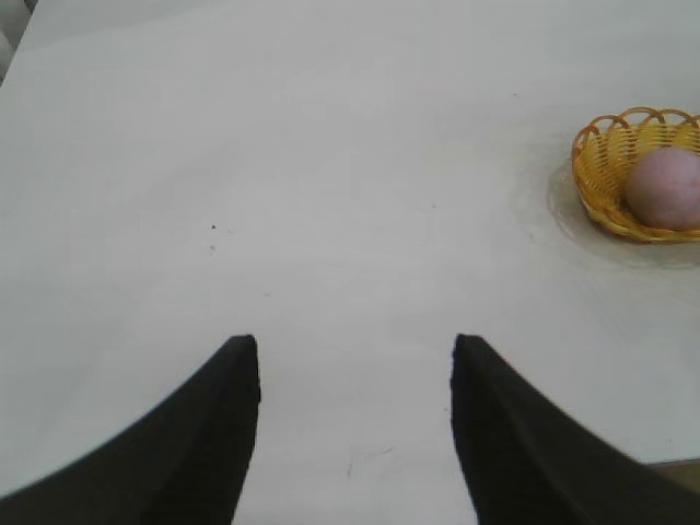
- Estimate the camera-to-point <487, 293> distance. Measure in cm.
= 40
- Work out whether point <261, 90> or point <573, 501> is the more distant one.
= point <261, 90>
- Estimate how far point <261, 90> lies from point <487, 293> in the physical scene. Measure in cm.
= 28
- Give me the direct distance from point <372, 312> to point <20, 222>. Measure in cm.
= 27
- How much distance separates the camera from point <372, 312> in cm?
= 39
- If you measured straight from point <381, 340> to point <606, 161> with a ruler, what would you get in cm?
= 23
